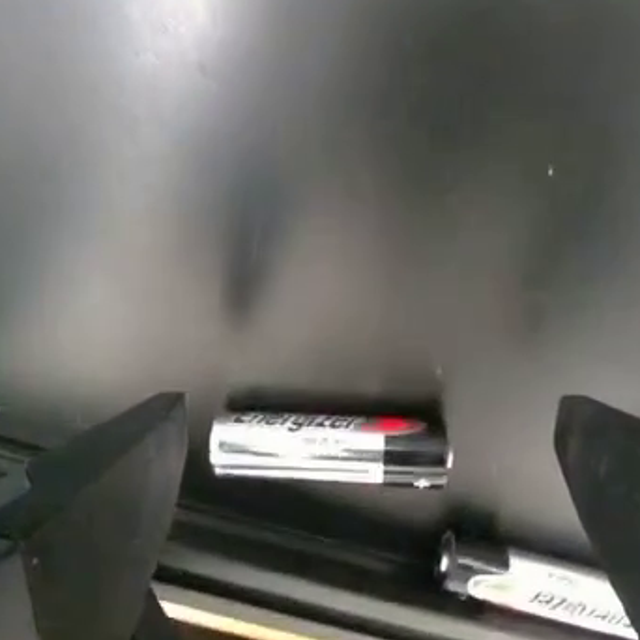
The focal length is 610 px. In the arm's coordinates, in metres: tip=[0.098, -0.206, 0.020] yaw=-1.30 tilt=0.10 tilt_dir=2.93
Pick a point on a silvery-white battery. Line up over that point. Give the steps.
Silvery-white battery: at (319, 448)
Spot straight below the gripper: (366, 358)
Offset right in the image ≈ -0.010 m
Offset up in the image ≈ -0.014 m
Image right, in the arm's axes = (cos(yaw), sin(yaw)) = (cos(-1.30), sin(-1.30)) = (0.267, -0.964)
Image up, in the arm's axes = (-sin(yaw), cos(yaw)) = (0.964, 0.267)
Move = offset right × image right + offset up × image up = -0.010 × (0.267, -0.964) + (-0.014) × (0.964, 0.267) = (-0.016, 0.006) m
Goal = tip + move = (0.098, -0.206) + (-0.016, 0.006) = (0.082, -0.200) m
Length of the move = √((-0.016)² + 0.006²) = 0.017 m
Lined up before moving (within 0.02 m)? 0.017 < 0.02, so yes
